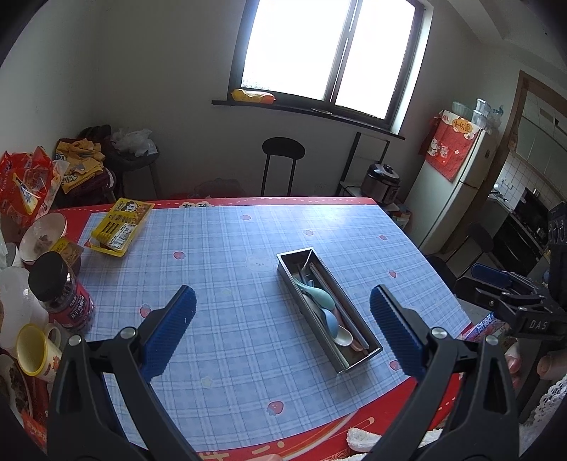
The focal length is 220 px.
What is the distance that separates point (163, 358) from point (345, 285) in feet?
1.569

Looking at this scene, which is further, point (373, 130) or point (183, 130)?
point (373, 130)

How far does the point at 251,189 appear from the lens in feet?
4.863

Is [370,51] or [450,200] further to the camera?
[450,200]

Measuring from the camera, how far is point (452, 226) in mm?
1720

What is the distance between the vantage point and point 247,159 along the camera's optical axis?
1333mm

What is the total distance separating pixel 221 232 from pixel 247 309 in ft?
0.742

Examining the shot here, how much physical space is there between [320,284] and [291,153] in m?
0.918

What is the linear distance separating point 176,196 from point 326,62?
136.3cm

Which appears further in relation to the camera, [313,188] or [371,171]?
[313,188]

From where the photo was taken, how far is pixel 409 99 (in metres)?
1.388

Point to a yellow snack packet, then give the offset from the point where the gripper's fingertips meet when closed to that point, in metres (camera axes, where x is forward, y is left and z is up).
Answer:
(122, 227), offset (0.292, 0.387, 0.035)

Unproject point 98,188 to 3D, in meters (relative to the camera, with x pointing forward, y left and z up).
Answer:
(0.596, 0.702, 0.150)

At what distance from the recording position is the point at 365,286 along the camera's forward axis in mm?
503

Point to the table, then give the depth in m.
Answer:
(227,248), 0.512 m

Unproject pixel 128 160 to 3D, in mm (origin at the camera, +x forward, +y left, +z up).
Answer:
(800, 724, 313)

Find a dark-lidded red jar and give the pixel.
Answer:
(62, 296)

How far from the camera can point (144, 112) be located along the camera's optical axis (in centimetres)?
90.7

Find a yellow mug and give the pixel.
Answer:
(35, 349)

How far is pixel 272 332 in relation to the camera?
374mm

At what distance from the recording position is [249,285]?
0.445m
